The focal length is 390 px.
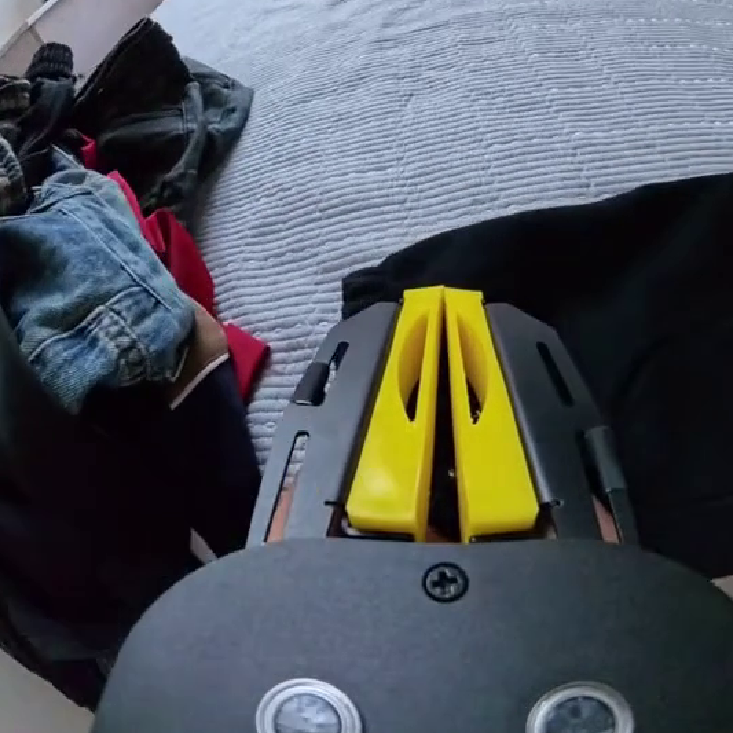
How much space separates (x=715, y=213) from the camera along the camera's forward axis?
0.18 m

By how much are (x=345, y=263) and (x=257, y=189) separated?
0.16 metres

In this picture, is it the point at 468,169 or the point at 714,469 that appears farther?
the point at 468,169

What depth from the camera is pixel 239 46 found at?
1.765 ft

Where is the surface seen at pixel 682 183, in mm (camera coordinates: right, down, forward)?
(220, -121, 188)

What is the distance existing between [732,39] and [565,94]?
1.062 feet

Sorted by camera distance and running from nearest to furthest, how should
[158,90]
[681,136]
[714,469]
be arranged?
[714,469] < [681,136] < [158,90]

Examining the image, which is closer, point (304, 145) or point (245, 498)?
point (245, 498)

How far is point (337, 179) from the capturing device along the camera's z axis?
1.131 feet

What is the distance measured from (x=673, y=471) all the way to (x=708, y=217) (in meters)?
0.17

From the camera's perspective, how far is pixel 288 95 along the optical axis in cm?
42.6

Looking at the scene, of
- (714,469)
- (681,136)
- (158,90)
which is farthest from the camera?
(158,90)

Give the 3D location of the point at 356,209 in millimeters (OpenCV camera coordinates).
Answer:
(-12, -137, 327)

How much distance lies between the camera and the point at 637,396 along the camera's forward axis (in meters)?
0.19

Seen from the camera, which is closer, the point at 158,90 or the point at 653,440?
the point at 653,440

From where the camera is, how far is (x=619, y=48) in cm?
28.1

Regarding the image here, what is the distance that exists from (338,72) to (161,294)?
1.277ft

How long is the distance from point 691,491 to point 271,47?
76.9cm

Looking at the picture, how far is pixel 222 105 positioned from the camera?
0.43 m

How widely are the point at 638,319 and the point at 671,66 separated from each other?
354 mm

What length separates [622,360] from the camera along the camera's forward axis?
7.73 inches

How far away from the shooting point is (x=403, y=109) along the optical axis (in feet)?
1.16

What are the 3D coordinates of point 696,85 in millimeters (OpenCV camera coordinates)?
(349, -292, 236)
